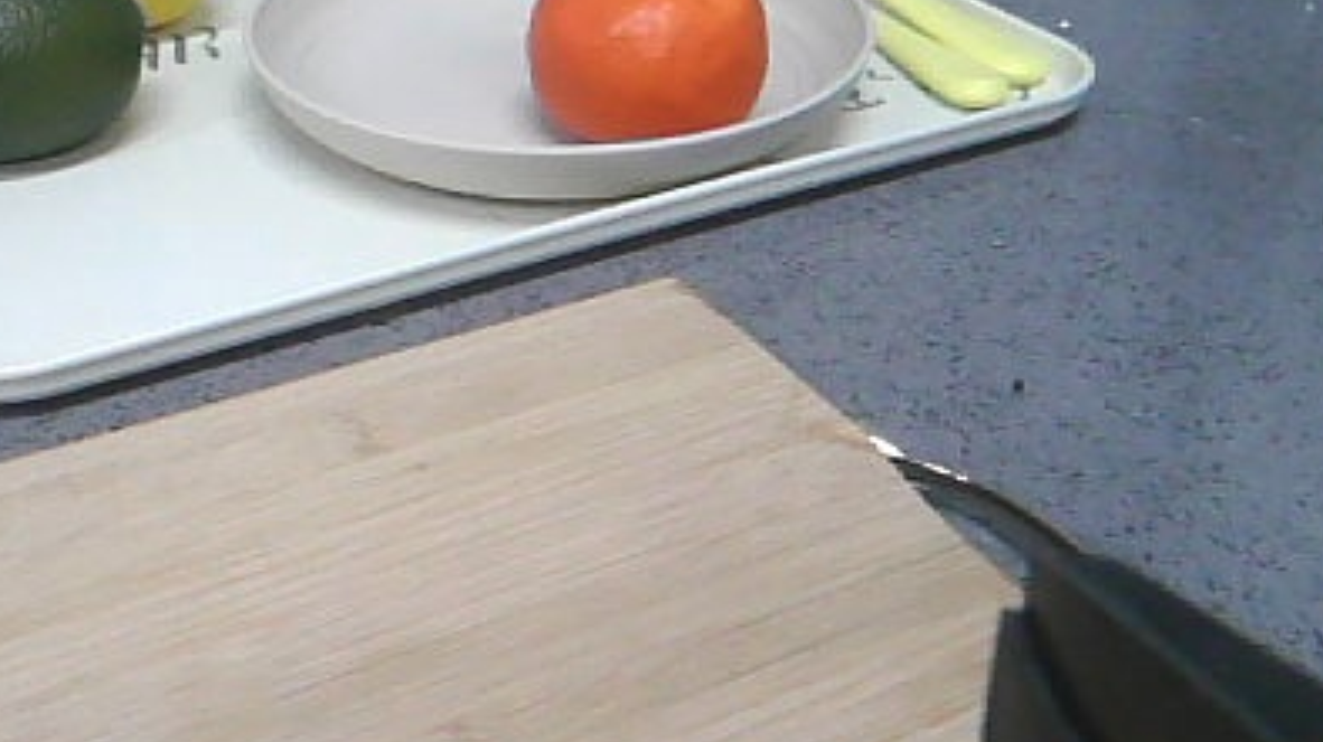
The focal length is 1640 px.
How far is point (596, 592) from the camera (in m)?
0.314
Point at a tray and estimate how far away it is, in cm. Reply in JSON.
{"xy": [216, 233], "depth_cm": 45.9}
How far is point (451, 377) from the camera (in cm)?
37.6
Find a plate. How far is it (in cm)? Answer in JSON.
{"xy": [387, 48], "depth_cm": 57.2}
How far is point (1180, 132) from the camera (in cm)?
51.2
